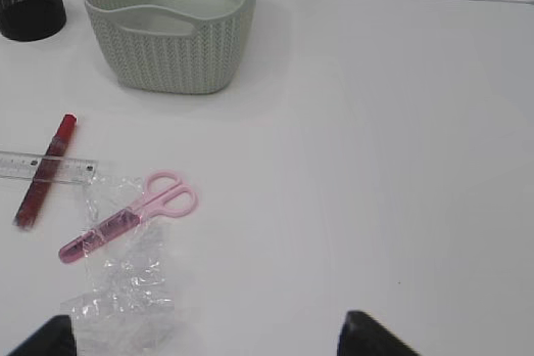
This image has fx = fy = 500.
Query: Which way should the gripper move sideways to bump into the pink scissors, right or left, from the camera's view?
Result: Left
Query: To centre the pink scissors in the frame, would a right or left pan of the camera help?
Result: Left
